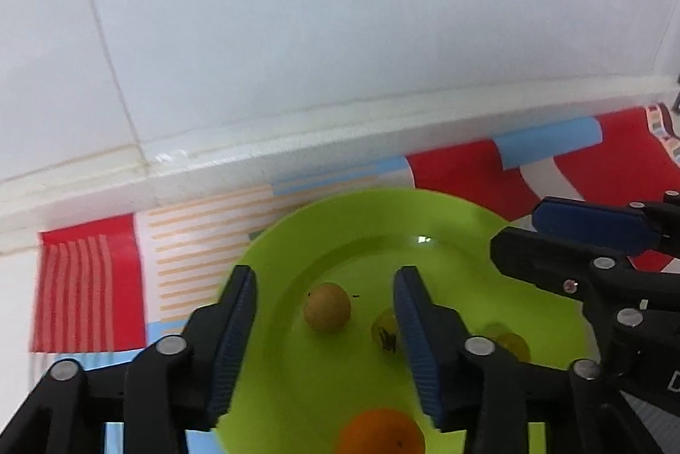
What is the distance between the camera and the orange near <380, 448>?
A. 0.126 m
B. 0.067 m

A

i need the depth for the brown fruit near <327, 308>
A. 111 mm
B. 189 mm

B

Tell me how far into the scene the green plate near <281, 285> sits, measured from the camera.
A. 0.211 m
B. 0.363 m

A

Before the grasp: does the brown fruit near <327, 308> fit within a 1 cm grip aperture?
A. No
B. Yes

A

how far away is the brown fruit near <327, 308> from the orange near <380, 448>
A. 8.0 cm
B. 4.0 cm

A

